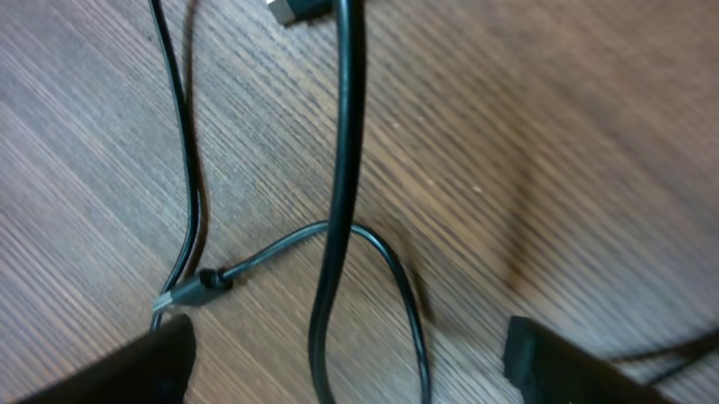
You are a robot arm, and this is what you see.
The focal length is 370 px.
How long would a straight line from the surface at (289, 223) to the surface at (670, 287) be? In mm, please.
I'd say 111 millimetres.

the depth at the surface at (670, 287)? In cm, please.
About 9.7 centimetres.

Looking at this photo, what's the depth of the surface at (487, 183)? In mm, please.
104 millimetres from the camera.

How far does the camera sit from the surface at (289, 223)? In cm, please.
Its depth is about 12.4 centimetres.

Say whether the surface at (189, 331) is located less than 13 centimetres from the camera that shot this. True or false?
true

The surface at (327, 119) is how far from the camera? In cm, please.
The surface at (327, 119) sits about 11.3 centimetres away.

